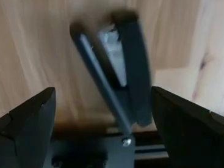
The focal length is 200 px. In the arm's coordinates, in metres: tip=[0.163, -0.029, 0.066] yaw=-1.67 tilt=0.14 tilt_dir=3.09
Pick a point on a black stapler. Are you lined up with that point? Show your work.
Black stapler: pixel (117, 63)
Spot straight below the gripper: (99, 41)
Gap right in the picture ~ 0.016 m
Gap up in the picture ~ -0.016 m
Picture right, in the arm's axes = (cos(yaw), sin(yaw)) = (cos(-1.67), sin(-1.67)) = (-0.099, -0.995)
Picture up, in the arm's axes = (-sin(yaw), cos(yaw)) = (0.995, -0.099)
Move = gap right * picture right + gap up * picture up = 0.016 * (-0.099, -0.995) + (-0.016) * (0.995, -0.099) = (-0.018, -0.014) m
Target = tip + move = (0.163, -0.029) + (-0.018, -0.014) = (0.145, -0.043) m
Distance to move = sqrt((-0.018)**2 + (-0.014)**2) = 0.023 m
Lined up (within 0.02 m)? 0.023 >= 0.02, so no
